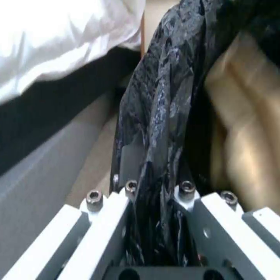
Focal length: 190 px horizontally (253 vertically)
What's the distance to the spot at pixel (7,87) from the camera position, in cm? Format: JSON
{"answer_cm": 29.6}
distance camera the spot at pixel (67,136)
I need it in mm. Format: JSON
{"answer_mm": 530}
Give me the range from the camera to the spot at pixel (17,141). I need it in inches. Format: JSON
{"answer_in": 14.8}
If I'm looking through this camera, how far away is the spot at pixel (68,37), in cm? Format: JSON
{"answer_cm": 39.2}
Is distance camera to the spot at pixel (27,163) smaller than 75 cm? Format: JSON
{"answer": true}
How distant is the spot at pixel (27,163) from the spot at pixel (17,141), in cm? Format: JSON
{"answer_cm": 4.4}
